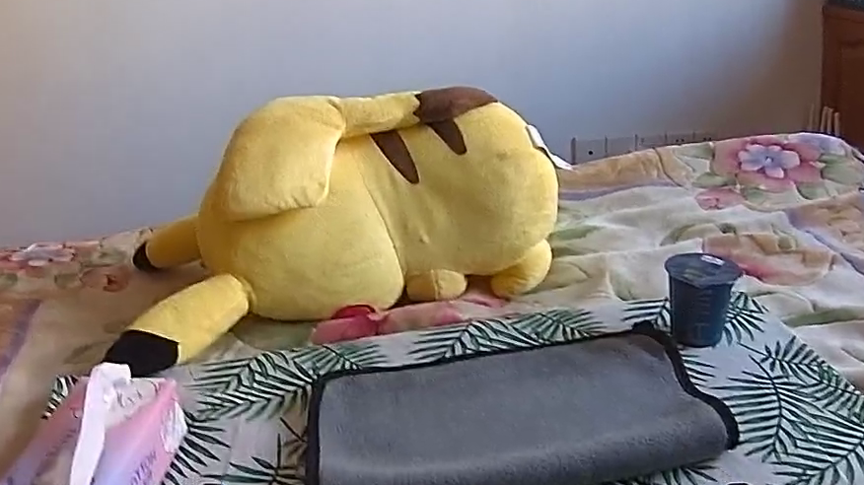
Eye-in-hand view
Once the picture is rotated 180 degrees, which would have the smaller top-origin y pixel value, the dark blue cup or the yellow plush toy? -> the dark blue cup
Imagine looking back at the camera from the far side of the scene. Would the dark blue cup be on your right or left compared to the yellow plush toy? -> left
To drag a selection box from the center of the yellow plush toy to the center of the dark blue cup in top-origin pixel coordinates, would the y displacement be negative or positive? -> positive
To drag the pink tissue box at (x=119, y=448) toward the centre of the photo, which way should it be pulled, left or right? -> right
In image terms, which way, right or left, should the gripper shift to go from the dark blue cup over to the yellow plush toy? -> left
